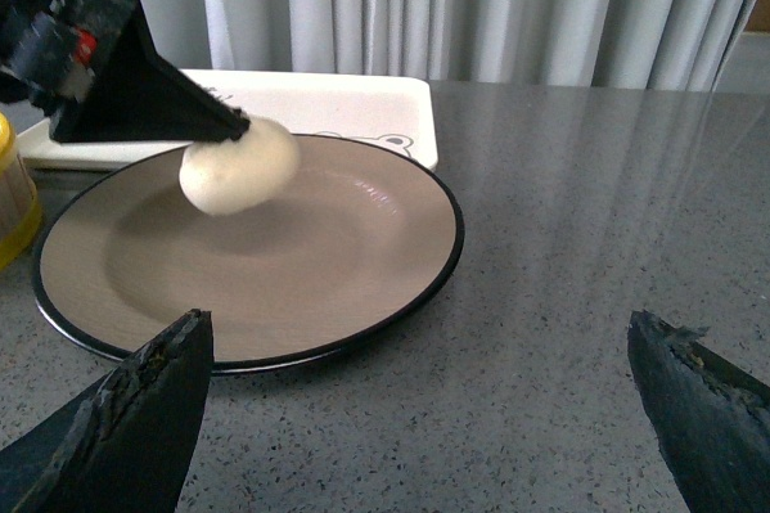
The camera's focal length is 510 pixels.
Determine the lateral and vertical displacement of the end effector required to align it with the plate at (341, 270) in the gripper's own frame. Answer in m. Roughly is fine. Left 0.02 m, then down 0.10 m.
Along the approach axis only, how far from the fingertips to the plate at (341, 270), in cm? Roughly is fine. 16 cm.
